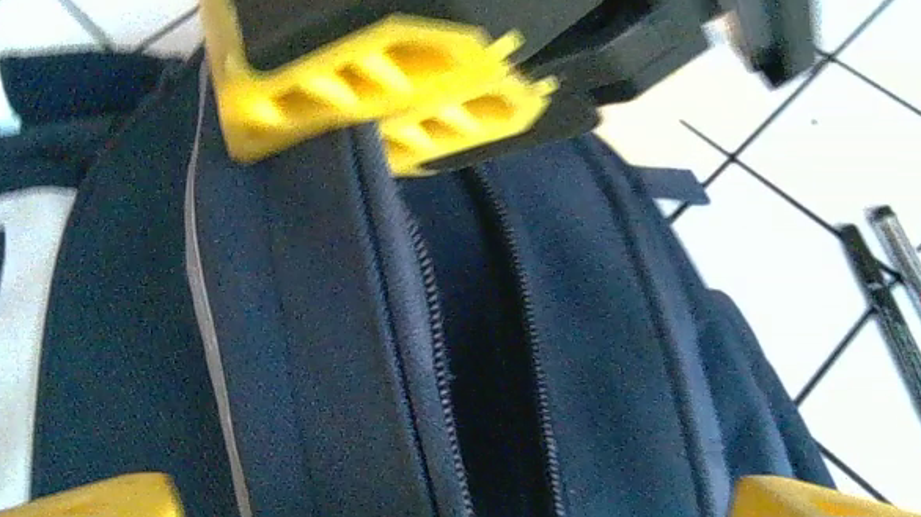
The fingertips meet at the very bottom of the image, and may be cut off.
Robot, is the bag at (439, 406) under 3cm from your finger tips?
Yes
